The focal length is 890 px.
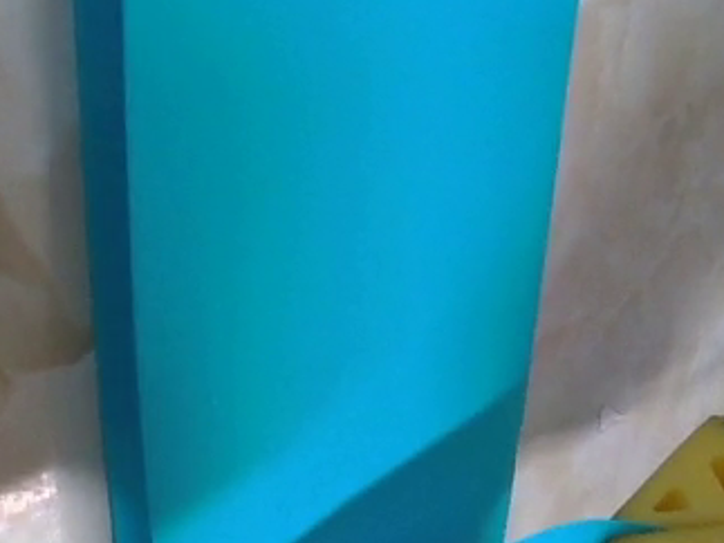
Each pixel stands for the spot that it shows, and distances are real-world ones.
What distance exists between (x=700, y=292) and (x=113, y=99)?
205 millimetres

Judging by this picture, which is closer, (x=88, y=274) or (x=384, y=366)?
(x=88, y=274)

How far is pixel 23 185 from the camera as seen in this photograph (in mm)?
85

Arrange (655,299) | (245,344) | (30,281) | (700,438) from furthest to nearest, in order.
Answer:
(655,299)
(700,438)
(245,344)
(30,281)

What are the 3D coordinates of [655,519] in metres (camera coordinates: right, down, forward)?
(0.049, 0.042, 0.157)

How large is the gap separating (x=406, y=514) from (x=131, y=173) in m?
0.08

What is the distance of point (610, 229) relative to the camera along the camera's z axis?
19.9 centimetres

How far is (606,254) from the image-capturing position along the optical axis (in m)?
0.20

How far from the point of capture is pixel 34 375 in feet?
0.29

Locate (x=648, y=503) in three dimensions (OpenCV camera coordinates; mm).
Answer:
(49, 40, 160)

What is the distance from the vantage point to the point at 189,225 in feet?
0.32

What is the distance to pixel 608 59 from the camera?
0.593 feet

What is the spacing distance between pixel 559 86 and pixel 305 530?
0.278ft

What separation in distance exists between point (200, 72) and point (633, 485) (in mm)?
196

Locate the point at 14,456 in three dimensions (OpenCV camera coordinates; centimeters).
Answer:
(-3.7, 2.0, 9.0)

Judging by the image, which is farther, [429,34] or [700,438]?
[700,438]

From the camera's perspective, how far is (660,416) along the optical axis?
25.4cm

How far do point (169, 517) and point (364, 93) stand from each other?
0.06 meters

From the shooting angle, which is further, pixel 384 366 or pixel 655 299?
pixel 655 299

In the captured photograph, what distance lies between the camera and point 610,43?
18.0 centimetres

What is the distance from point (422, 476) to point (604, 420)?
0.09 meters

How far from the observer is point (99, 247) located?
0.09 metres

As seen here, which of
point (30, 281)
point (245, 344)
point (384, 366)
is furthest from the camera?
point (384, 366)
